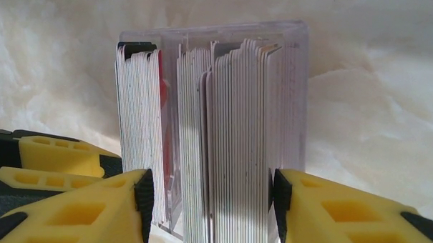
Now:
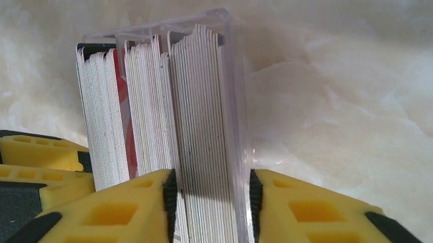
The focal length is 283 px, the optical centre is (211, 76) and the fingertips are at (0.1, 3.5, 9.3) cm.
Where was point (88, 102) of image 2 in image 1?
[125, 105]
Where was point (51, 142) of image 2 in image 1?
[71, 144]
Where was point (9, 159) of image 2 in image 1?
[28, 162]
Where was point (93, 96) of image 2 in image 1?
[131, 99]
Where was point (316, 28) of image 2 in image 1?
[382, 36]
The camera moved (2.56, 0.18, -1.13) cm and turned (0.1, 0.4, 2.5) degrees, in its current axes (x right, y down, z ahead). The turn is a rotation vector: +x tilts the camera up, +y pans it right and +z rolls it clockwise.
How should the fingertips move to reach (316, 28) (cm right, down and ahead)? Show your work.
Match in image 1: (382, 36)
Lens distortion: small
Without the rotation = (382, 36) rotated by (-0.1, -0.4, -2.5) degrees = (377, 29)
Disparity in x = 377 - 316 = 61 px
Pixels from centre = 377 - 211 = 166 px
Depth = (focal length * move right - pixels from centre * move ahead) / disparity = (283 * 2.56 - 166 * (-1.13)) / 61 = (724.48 - (-187.58)) / 61 = 912.06 / 61 = 15.0 cm
Right of the camera = (x - centre x) * depth / focal length = (316 - 211) * 15.0 / 283 = 5.6 cm
Down from the camera = (y - centre y) * depth / focal length = (28 - 76) * 15.0 / 283 = -2.5 cm
From the fingertips = (right, down, depth) - fingertips = (5.6, -2.5, 15.0) - (0.1, 3.5, 9.3) = (5.5, -6.0, 5.7) cm
Would the fingertips close on that exact spot? no
